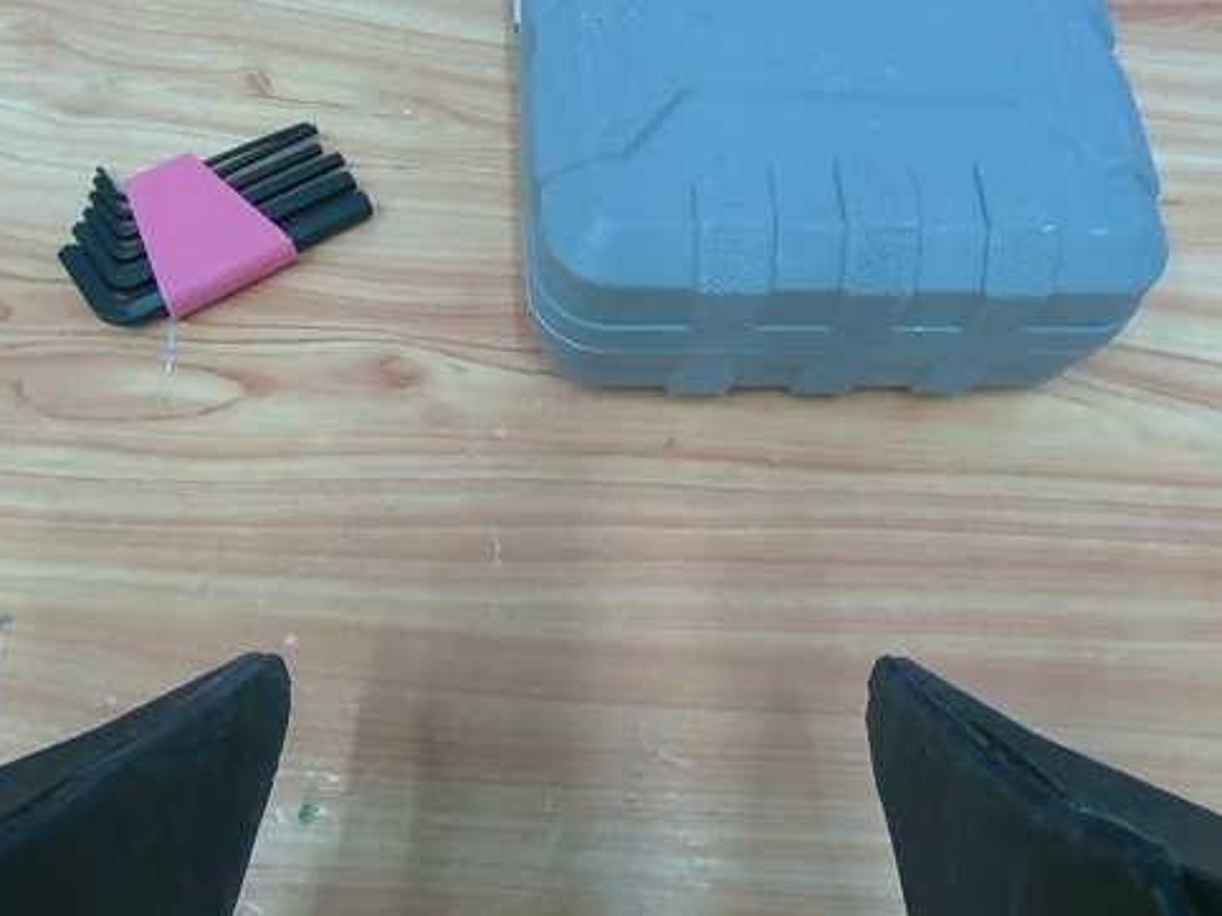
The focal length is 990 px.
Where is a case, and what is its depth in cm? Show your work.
Pixel: (820, 173)
Opposite edges: (524, 173), (1154, 173)
Size in pixels = 1154 - 524 = 630 px
Physical size ≈ 11.7 cm
Depth = focal length × physical size / size in pixels = 990 × 11.7 / 630 = 18.4 cm
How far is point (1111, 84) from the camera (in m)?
0.188
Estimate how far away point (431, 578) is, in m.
0.190
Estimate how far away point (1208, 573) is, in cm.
20.8
